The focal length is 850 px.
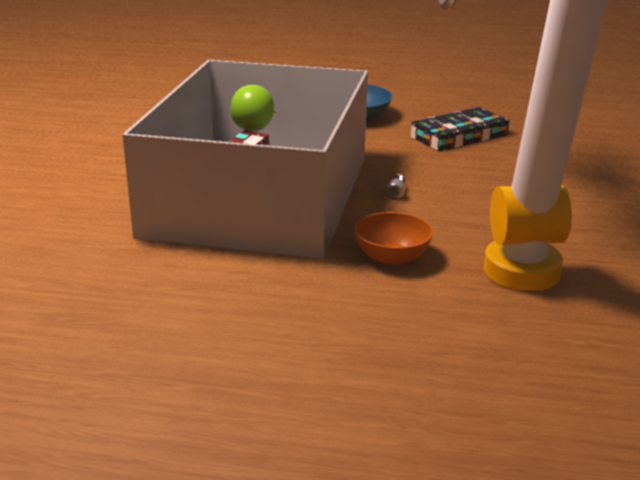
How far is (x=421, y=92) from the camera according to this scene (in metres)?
1.976

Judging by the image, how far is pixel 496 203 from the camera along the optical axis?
47.00 inches

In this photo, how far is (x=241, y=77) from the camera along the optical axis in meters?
1.585

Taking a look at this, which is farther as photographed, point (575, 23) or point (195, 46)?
point (195, 46)

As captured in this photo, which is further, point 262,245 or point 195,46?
point 195,46

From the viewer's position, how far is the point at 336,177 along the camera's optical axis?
1308mm

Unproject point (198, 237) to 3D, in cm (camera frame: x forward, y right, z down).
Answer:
(129.4, -18.4, -0.4)

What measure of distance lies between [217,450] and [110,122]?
41.20 inches

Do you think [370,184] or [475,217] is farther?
[370,184]

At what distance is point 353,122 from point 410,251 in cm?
30.8

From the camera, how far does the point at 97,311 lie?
3.717 ft

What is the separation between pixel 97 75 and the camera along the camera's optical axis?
206.5 cm

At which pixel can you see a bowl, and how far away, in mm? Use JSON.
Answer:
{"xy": [393, 235], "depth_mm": 1307}

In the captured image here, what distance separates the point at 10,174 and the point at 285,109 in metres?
0.510

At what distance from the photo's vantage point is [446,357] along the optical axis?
104.9cm

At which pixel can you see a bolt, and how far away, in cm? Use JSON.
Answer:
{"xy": [396, 187], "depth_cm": 143.9}

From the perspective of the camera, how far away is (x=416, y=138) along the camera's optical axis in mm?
1701

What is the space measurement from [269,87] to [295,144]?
0.119m

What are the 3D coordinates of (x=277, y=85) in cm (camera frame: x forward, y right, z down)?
(157.8, -7.8, -28.5)
